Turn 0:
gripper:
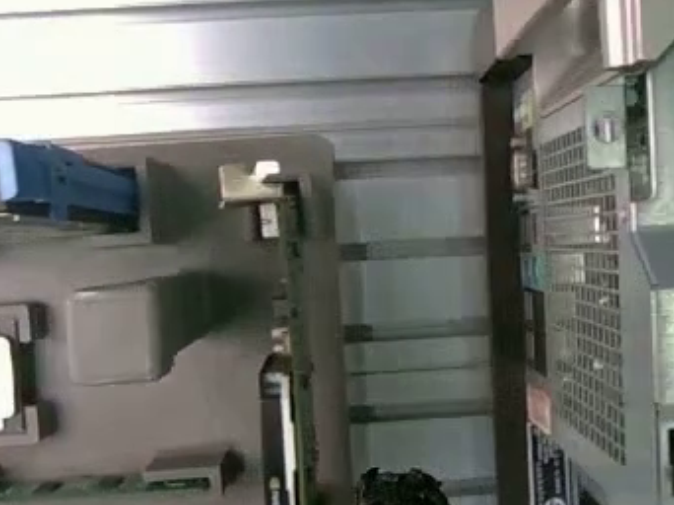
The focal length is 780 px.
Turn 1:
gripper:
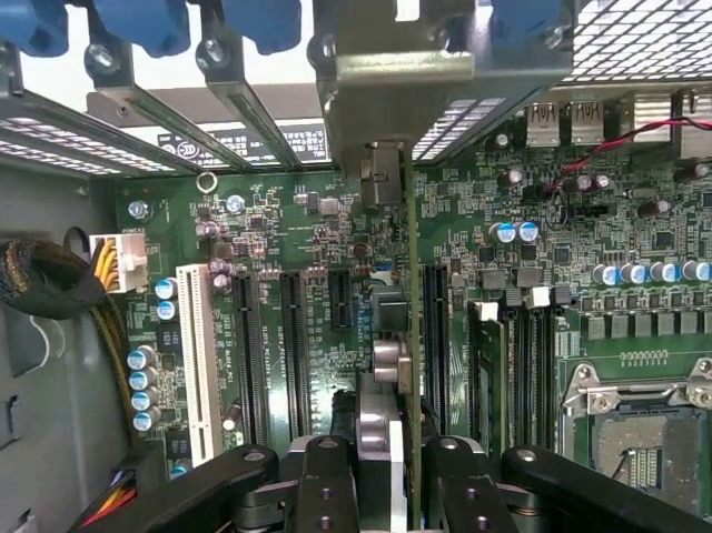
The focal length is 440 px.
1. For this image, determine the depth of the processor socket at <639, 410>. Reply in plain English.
Maybe 19.6 cm.
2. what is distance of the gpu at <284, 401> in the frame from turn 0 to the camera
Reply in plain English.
29.8 cm or so.
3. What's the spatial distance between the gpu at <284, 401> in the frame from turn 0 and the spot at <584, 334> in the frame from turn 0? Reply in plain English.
Somewhere around 11.4 cm.
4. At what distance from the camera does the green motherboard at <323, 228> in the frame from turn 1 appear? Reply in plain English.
It's about 18.9 cm away.
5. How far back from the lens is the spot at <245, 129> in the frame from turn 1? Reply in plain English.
11.7 cm, roughly.
